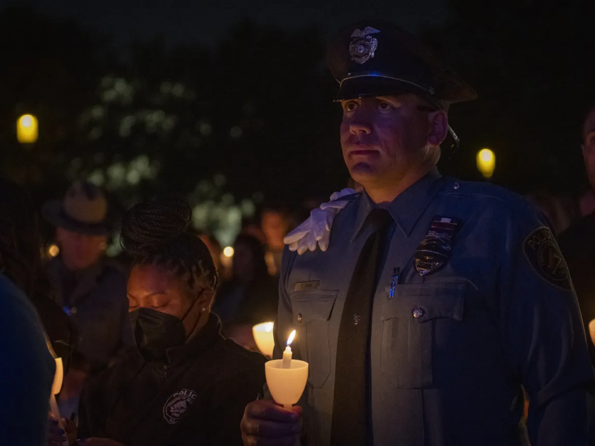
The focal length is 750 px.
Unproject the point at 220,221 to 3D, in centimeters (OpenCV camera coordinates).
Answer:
(-385, -7, 3784)

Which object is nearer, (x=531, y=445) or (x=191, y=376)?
(x=531, y=445)

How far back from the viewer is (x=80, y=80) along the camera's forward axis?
110 ft

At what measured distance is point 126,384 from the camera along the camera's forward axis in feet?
13.6

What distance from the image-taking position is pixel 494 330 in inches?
110

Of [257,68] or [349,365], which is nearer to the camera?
[349,365]

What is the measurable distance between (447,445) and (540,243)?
0.81 metres

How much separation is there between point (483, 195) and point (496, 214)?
0.14 metres

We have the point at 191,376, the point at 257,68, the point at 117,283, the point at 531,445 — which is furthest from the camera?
the point at 257,68

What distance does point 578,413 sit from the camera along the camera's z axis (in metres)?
2.62

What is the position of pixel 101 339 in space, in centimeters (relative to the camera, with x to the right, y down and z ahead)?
(-159, 95, 613)

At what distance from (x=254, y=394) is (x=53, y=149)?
3122cm

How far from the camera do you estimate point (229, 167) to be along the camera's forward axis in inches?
1395

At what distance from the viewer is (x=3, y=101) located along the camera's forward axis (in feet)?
99.7

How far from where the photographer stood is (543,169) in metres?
24.7

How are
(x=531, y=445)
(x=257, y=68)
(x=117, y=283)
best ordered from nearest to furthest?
(x=531, y=445), (x=117, y=283), (x=257, y=68)

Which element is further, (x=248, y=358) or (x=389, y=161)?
(x=248, y=358)

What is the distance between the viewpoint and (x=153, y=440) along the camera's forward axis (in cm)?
387

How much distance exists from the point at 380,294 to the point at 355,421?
492 mm

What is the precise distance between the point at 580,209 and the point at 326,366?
179 inches

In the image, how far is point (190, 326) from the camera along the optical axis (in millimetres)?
4198

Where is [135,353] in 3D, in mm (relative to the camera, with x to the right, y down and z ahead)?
(-916, 738, 4250)

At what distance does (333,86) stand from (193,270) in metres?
27.3
